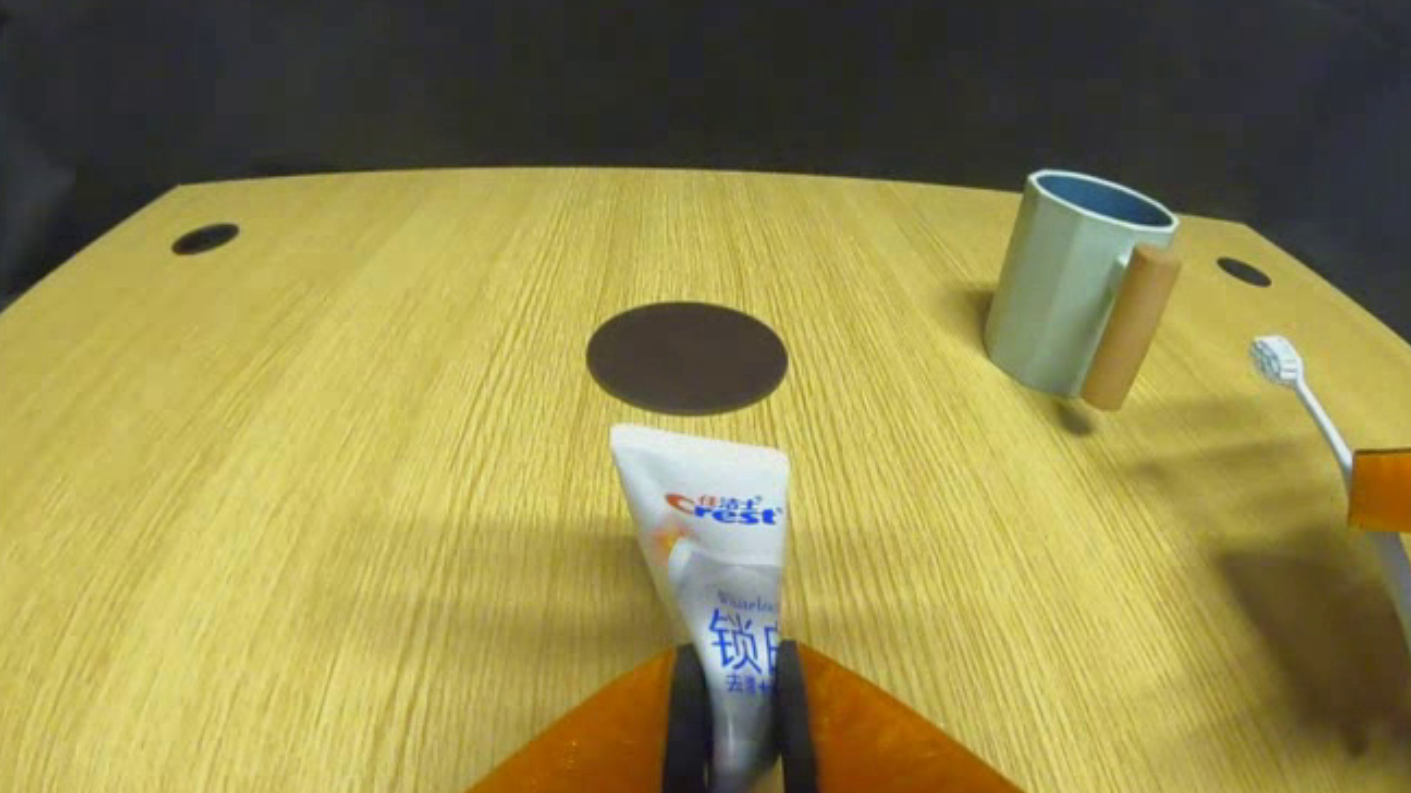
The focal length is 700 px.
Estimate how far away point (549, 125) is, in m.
0.523
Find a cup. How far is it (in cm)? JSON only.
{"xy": [1092, 266], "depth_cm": 28.9}
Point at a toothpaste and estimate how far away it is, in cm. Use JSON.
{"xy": [724, 571], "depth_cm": 13.5}
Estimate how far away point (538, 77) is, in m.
0.490
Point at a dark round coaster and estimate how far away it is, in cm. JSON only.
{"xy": [684, 358], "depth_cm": 33.9}
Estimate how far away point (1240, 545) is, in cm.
24.4
